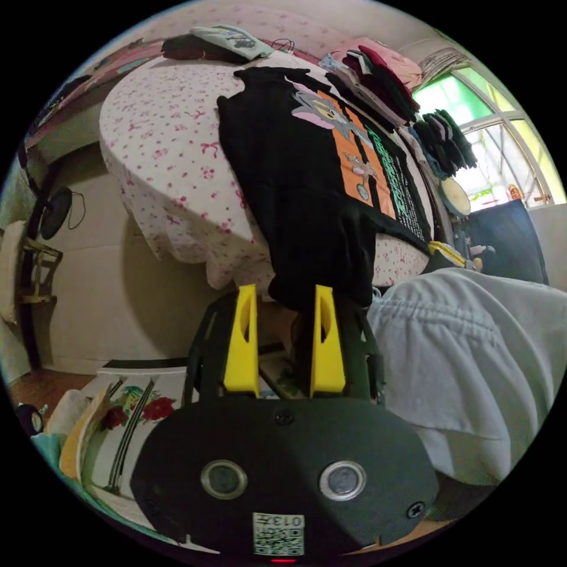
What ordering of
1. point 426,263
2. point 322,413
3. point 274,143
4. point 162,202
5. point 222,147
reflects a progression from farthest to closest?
point 426,263
point 274,143
point 222,147
point 162,202
point 322,413

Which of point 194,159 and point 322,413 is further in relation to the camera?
point 194,159

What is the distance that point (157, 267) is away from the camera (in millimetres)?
764

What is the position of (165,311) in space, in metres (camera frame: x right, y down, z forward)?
(-0.666, 0.131, 0.771)

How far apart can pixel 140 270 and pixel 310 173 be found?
1.004m

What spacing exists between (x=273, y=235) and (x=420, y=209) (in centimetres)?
64.8

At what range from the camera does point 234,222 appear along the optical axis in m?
0.170

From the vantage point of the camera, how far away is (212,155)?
16.1 cm

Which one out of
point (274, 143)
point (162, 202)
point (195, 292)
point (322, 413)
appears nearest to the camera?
point (322, 413)

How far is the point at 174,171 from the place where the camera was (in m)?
0.139

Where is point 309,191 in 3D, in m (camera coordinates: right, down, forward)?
(0.034, -0.140, 0.216)

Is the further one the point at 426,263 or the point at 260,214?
the point at 426,263

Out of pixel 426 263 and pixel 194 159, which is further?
pixel 426 263

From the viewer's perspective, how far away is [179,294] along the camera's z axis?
30.90 inches

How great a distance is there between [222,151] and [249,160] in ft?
0.133

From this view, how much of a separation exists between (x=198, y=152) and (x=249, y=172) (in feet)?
0.246

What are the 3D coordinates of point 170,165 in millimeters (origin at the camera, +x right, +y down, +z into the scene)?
(-138, -146, 137)

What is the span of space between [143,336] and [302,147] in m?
1.095

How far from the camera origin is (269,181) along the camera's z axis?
189 millimetres

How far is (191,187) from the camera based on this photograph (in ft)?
0.489

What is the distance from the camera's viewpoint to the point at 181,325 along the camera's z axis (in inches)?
31.02

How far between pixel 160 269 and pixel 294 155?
2.989ft

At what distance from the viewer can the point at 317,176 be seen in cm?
22.9
